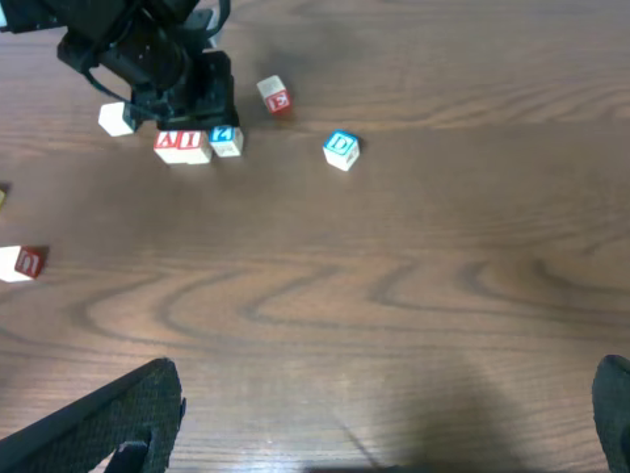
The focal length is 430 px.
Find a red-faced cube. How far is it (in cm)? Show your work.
Position in the image: (15, 264)
Edges: (15, 246), (15, 281)
Size in the image = 281 - 246 = 35 px
Physical size ≈ 4.0 cm
Distance from the camera = focal length * physical size / size in the image = 430 * 4.0 / 35 = 49.1 cm
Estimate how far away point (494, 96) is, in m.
0.543
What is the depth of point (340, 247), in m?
0.471
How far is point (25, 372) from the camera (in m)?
0.441
